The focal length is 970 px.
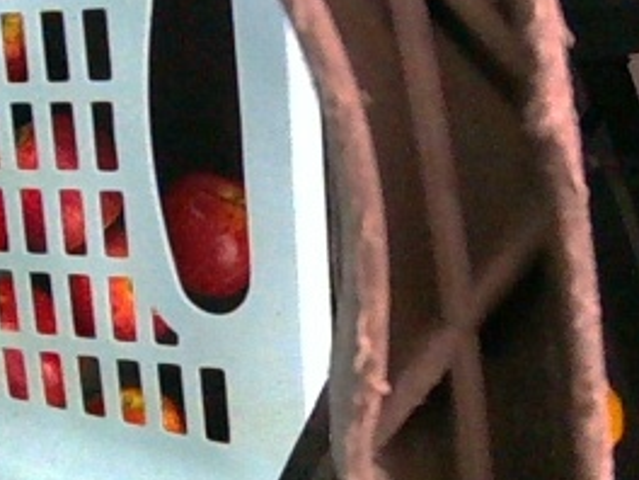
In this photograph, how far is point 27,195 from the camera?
306 millimetres

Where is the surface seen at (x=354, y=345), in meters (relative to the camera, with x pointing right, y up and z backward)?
(0.002, -0.007, -0.069)

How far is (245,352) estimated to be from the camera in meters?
0.280

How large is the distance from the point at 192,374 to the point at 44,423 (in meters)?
0.066

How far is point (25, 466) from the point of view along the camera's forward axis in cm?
32.8

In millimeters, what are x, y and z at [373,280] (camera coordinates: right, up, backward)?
(4, -3, -69)

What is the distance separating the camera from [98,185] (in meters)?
0.294

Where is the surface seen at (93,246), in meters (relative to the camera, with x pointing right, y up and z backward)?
(-0.070, -0.002, -0.299)

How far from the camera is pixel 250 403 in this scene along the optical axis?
11.18 inches

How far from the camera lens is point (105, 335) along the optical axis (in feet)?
1.004

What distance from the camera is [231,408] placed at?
0.946ft

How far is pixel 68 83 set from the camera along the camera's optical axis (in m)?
0.288

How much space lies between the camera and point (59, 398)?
1.053 ft
